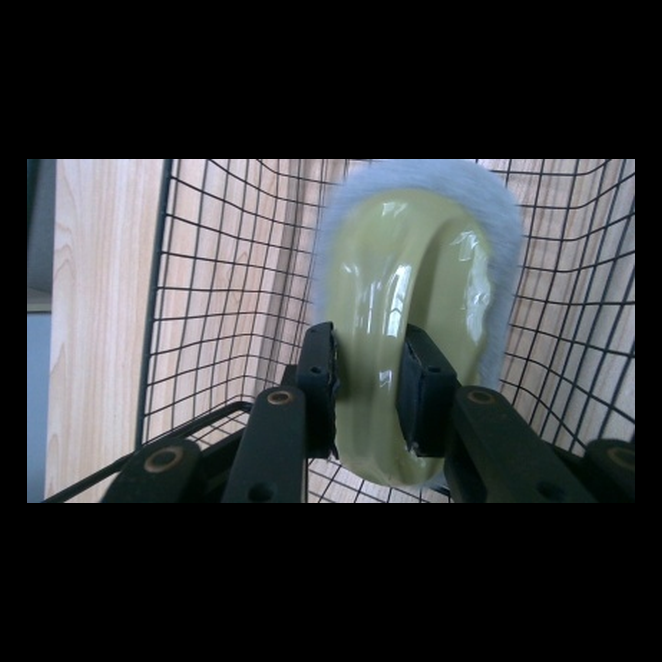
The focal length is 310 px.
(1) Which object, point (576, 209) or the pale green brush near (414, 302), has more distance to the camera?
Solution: point (576, 209)
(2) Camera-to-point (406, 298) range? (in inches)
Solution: 3.5
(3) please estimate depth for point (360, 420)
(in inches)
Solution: 3.7
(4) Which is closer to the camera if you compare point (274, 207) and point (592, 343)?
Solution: point (592, 343)
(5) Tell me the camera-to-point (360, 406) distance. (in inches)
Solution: 3.7
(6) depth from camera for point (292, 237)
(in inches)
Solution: 7.0
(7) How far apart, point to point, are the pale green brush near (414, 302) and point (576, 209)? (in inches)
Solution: 3.8
